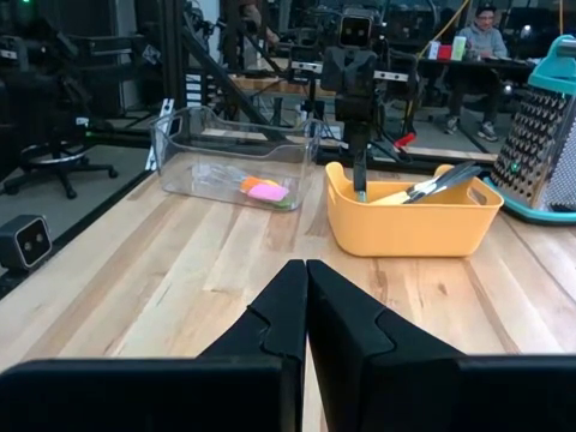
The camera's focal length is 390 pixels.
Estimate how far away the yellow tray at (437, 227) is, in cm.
46.0
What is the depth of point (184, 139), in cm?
69.7
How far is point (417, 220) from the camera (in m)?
0.45
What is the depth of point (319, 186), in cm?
67.1
